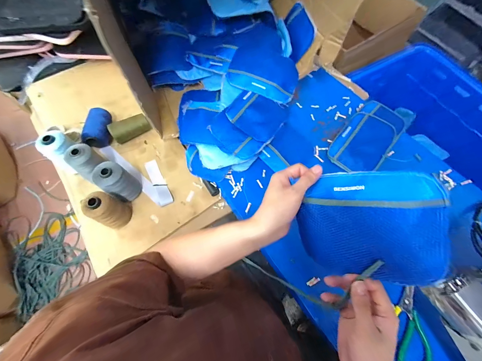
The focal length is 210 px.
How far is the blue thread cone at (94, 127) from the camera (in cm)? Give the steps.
Opposite edges: (96, 107), (96, 148)
Physical size ≈ 11.8 cm
Apparent size = 148 - 107 = 41 px
Distance = focal length * physical size / apparent size = 210 * 11.8 / 41 = 60.4 cm
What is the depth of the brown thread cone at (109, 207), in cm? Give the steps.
Opposite edges: (84, 198), (130, 220)
Physical size ≈ 11.8 cm
Apparent size = sqrt((130 - 84)^2 + (220 - 198)^2) = 51 px
Distance = focal length * physical size / apparent size = 210 * 11.8 / 51 = 48.6 cm
